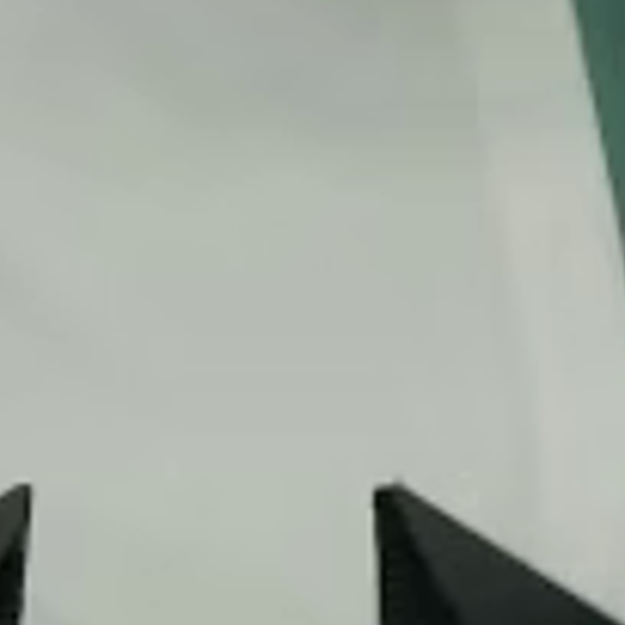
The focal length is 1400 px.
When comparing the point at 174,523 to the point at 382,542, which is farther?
the point at 174,523

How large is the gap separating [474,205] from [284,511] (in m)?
0.077

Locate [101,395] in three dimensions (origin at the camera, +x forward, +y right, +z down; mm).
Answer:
(301, -45, 18)

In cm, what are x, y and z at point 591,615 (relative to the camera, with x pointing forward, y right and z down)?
(15.5, 3.0, 3.2)

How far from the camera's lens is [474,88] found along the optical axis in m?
0.246

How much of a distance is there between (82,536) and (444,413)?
9.5 centimetres

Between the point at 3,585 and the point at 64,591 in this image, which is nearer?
the point at 3,585

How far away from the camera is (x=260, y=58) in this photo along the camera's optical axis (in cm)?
26.3

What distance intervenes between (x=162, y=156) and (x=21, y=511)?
111 mm

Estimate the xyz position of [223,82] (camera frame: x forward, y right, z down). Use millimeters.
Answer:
(268, -17, -44)

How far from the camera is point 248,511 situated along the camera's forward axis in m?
0.291

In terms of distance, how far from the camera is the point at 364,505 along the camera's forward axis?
278 mm

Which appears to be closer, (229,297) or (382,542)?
(382,542)

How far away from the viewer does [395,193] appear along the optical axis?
25.8 centimetres

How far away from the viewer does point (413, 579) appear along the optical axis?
177 millimetres

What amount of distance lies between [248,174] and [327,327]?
3.3 centimetres

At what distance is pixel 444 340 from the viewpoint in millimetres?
261

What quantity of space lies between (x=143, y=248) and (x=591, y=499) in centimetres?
10.0

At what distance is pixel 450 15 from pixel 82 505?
13.8cm

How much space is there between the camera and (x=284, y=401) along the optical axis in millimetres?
280

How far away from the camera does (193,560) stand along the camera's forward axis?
0.987ft
